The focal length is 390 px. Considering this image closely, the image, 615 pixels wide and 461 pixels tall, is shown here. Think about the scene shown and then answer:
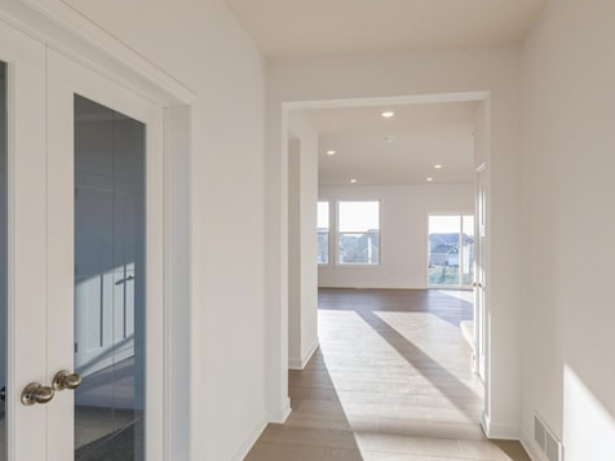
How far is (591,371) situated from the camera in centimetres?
165

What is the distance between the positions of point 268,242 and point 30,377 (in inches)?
76.2

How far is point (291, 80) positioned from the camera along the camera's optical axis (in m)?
3.10

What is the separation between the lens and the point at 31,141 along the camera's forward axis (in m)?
1.29

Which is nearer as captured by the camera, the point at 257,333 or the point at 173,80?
the point at 173,80

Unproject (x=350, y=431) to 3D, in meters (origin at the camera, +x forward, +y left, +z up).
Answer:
(2.81, -0.33, -1.49)

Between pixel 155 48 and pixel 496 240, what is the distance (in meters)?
2.36

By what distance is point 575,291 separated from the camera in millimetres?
1840

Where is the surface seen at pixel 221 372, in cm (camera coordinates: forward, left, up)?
(229, 49, -83)

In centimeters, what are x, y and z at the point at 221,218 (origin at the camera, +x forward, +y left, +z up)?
(230, 49, 6)

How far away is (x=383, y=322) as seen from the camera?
21.0ft

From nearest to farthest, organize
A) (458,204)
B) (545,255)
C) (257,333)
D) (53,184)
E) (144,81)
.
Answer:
(53,184) < (144,81) < (545,255) < (257,333) < (458,204)

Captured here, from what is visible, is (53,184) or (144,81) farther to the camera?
(144,81)

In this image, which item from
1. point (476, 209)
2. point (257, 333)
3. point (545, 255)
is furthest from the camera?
point (476, 209)

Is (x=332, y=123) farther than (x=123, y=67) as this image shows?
Yes

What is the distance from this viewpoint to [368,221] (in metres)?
10.8

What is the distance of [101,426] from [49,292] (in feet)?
2.10

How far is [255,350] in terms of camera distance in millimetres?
2830

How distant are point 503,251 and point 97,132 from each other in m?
2.50

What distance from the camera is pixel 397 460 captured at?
2420mm

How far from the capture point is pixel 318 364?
433 centimetres

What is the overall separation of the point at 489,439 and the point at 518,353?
65 cm

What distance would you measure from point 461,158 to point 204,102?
5.62 m
